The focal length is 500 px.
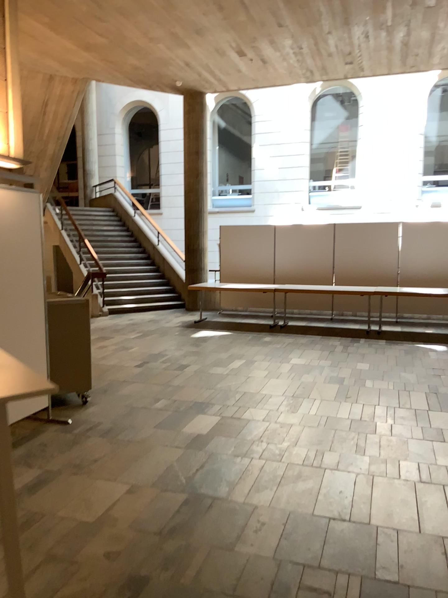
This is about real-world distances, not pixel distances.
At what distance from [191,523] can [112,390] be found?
2.41 m

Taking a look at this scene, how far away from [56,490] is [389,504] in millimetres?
1995

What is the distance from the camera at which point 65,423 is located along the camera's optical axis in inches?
163

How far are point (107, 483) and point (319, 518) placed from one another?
133 centimetres

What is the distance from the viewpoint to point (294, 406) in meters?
4.53

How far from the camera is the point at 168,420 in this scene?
13.7ft

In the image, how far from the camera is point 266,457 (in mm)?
3516

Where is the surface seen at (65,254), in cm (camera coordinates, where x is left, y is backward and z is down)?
(138, -436, -33)

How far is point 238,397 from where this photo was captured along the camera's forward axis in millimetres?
4766

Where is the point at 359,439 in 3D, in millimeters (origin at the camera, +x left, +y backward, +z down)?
(-1050, -3830, 1129)

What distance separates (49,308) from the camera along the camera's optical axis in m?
4.25

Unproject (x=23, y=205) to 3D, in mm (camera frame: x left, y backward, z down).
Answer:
(1543, -3842, -670)

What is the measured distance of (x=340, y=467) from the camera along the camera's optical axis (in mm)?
3365

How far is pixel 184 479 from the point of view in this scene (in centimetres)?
320

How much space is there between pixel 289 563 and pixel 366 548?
0.41 m

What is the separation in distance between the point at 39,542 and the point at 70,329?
2.19 metres

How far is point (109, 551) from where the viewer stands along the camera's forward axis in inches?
95.9
